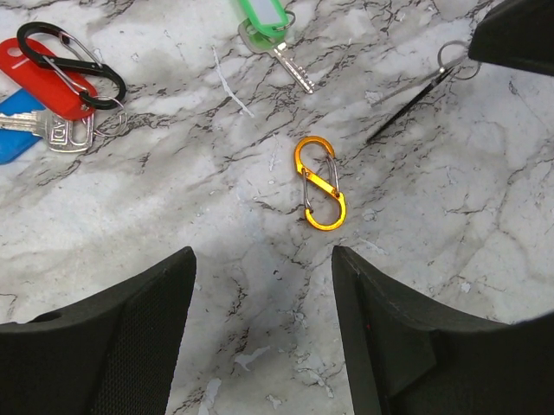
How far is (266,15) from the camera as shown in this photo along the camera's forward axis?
178 mm

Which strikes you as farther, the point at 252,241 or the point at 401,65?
the point at 401,65

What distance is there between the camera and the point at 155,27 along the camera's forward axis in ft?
0.568

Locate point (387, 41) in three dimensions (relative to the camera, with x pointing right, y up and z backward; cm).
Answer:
(6.4, 10.2, -20.0)

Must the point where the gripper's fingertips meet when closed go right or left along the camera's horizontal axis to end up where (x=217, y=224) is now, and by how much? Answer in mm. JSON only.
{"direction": "left", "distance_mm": 24}

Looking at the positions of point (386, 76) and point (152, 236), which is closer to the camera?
point (152, 236)

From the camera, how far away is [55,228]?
156 mm

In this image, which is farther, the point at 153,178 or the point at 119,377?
the point at 153,178

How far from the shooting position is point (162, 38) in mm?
173

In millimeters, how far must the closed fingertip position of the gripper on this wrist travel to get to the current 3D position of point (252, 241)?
26

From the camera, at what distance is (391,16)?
0.664 feet

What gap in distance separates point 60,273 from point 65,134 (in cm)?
6.5

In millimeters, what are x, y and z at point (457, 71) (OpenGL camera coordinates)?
(110, 88, -209)

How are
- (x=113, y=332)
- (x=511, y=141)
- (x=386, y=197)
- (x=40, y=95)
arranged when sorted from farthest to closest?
(x=511, y=141)
(x=386, y=197)
(x=40, y=95)
(x=113, y=332)

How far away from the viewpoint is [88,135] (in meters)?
0.159

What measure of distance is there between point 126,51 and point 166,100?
1.23 inches

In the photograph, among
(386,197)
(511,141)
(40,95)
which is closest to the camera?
(40,95)

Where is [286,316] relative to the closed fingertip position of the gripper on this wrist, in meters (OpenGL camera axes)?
(0.010, -0.035, -0.026)

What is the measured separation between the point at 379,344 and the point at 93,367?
0.063m

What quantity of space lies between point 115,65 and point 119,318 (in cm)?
14.1

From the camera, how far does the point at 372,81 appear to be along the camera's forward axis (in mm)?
196

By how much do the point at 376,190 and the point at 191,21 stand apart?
0.442 feet

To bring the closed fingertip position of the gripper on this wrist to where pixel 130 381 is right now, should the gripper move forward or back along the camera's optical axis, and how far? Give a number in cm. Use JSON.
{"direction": "back", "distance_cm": 6.8}

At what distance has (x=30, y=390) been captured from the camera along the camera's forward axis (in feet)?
0.176

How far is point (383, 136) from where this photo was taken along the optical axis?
0.195 metres

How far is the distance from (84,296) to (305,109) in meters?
0.145

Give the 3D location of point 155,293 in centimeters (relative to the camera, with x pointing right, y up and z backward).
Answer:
(-3.6, -2.4, -9.8)
